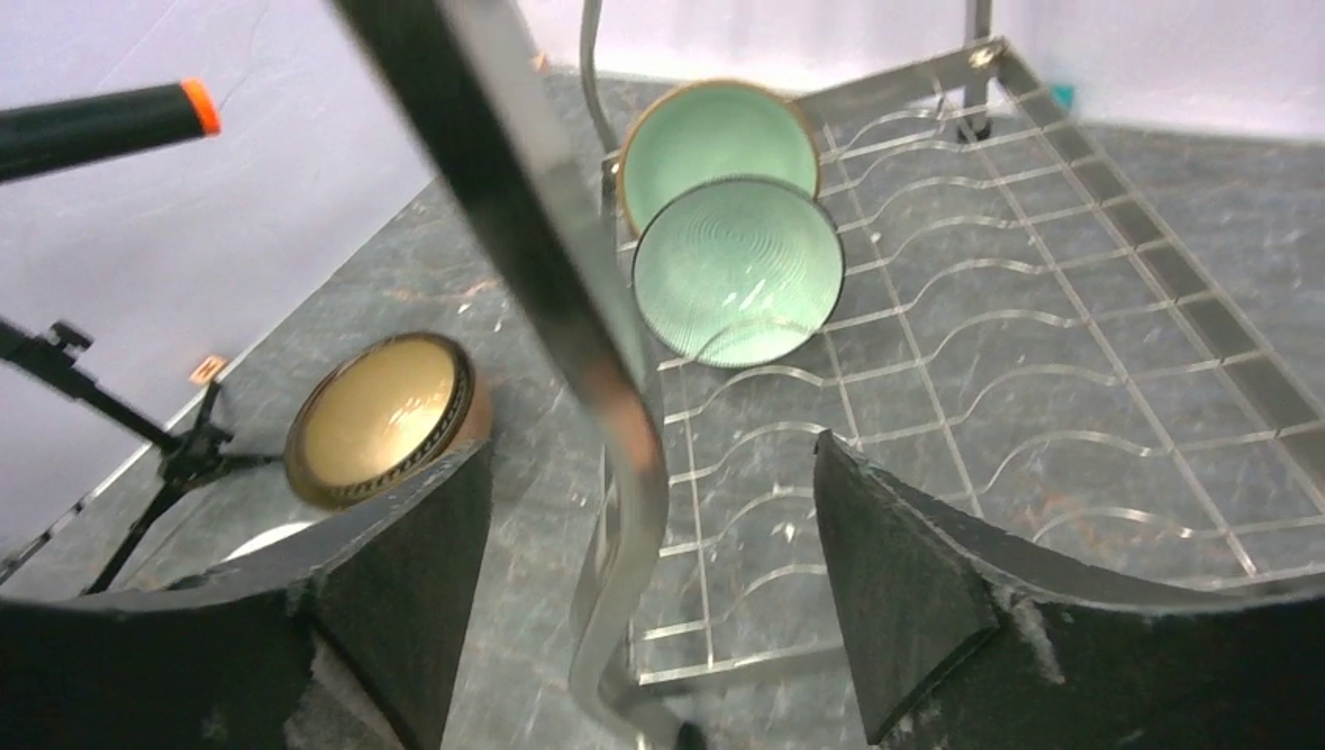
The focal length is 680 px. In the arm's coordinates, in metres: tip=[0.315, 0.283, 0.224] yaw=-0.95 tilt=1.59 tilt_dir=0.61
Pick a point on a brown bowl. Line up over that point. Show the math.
Brown bowl: at (397, 407)
Where the gripper would land: (788, 706)
Error right in the image: about -0.208 m
Error up in the image: about 0.168 m
Image right, in the arm's axes = (cos(yaw), sin(yaw)) = (cos(-0.95), sin(-0.95)) = (0.582, -0.813)
Image up, in the arm's axes = (-sin(yaw), cos(yaw)) = (0.813, 0.582)
Move = error right * image right + error up * image up = -0.208 * (0.582, -0.813) + 0.168 * (0.813, 0.582) = (0.016, 0.267) m
Target = tip + move = (0.315, 0.283) + (0.016, 0.267) = (0.331, 0.550) m
Distance to move = sqrt(0.016^2 + 0.267^2) = 0.267 m
Lined up before the move (within 0.02 m)? 0.267 >= 0.02, so no
